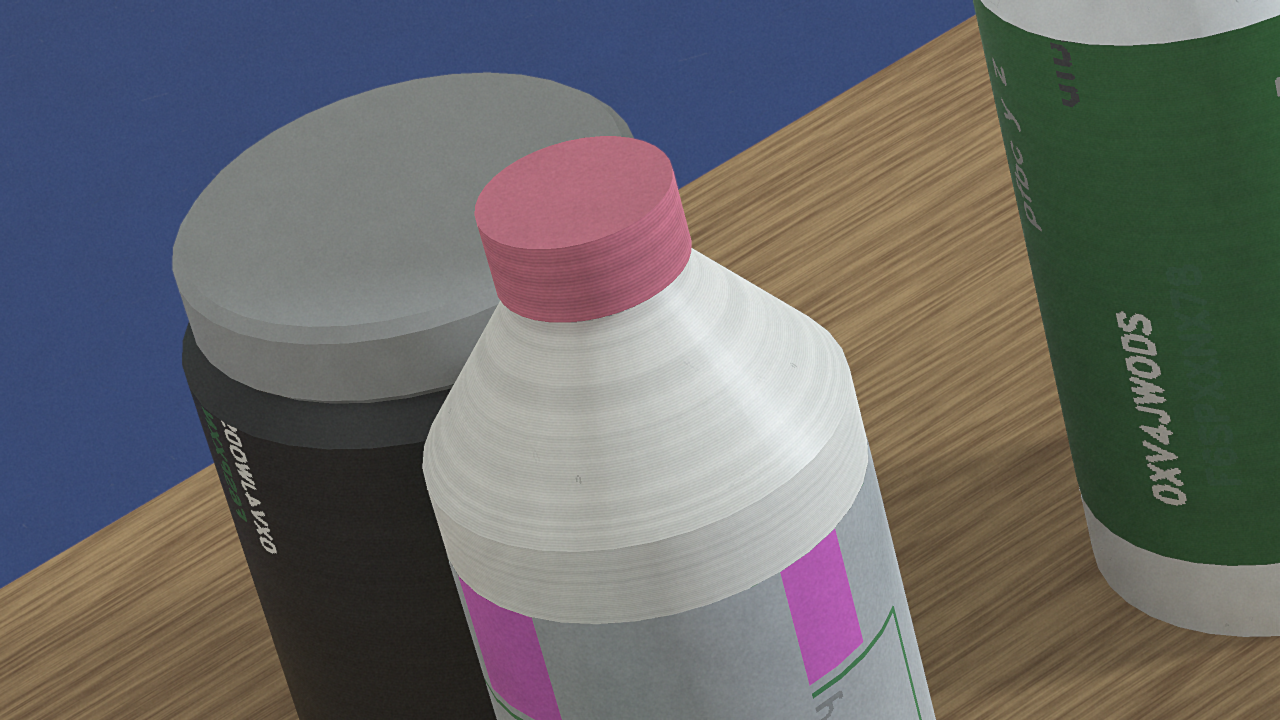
Depth reading at the bottle at 659,473? Use a full sentence. The camera's distance to the bottle at 659,473 comes out to 732 mm.
Please tell me the depth of pixel 1249,337 as seen from the camera. Use a full sentence. Pixel 1249,337 sits 801 mm from the camera.
am i right that pixel 172,328 is further from camera than pixel 1012,306
Answer yes or no. Yes.
which one closer to camera, pixel 263,320 or pixel 1018,372? Use a full sentence. Looking at pixel 263,320 and pixel 1018,372, the camera sits closer to pixel 263,320.
How much is the distance from the bottle at 659,473 to pixel 263,320? Use a full sentence. The straight-line distance between the bottle at 659,473 and pixel 263,320 is 91 mm.
What is the distance between pixel 172,328 and pixel 972,37, measured point to point? Use a full sentence. The direct distance between pixel 172,328 and pixel 972,37 works out to 1943 mm.
what depth is pixel 972,37 at
Use a full sentence. In camera coordinates, pixel 972,37 has a depth of 1019 mm.
Distance of pixel 1012,306 relative to pixel 1249,337? Use a full sentence. Pixel 1012,306 lies at a distance from pixel 1249,337 of about 136 mm.
